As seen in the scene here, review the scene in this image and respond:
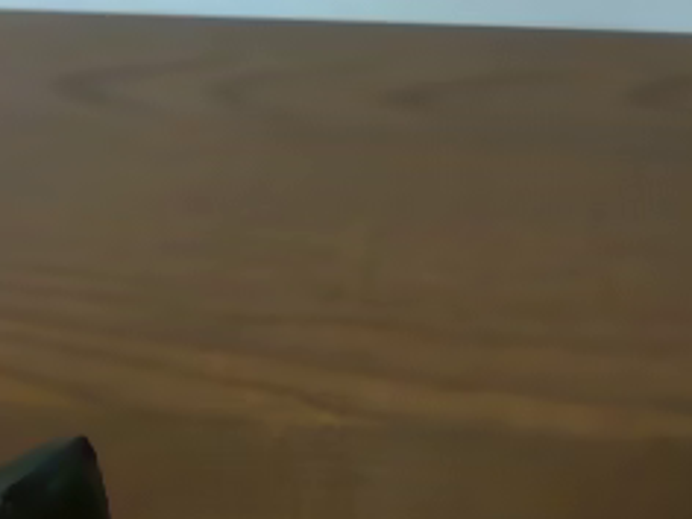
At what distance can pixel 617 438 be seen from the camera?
0.315m

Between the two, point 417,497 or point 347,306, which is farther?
point 347,306

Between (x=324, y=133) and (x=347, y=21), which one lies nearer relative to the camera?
(x=324, y=133)

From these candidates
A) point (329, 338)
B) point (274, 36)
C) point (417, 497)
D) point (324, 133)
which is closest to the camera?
point (417, 497)

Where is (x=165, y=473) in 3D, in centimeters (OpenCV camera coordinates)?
(-5.5, 6.8, 33.5)

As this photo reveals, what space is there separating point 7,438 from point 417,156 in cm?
21.6

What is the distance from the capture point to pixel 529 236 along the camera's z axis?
1.350ft

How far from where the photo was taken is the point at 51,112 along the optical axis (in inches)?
21.91

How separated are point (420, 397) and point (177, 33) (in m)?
0.373

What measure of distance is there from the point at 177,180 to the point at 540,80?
8.03 inches

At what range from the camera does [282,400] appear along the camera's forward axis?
1.161 ft

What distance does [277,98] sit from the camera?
0.547 meters

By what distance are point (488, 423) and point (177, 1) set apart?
433 millimetres

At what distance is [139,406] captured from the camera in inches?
14.26

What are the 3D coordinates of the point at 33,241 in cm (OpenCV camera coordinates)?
(-13.1, -0.9, 45.5)

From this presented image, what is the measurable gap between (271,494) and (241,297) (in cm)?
10.3

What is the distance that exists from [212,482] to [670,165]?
255mm

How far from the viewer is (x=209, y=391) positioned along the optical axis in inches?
14.26

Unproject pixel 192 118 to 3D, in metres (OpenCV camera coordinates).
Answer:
(-0.079, -0.076, 0.537)

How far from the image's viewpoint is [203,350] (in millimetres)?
380

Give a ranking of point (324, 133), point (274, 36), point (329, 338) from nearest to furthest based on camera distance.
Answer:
point (329, 338) < point (324, 133) < point (274, 36)

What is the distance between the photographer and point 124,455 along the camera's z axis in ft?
1.128
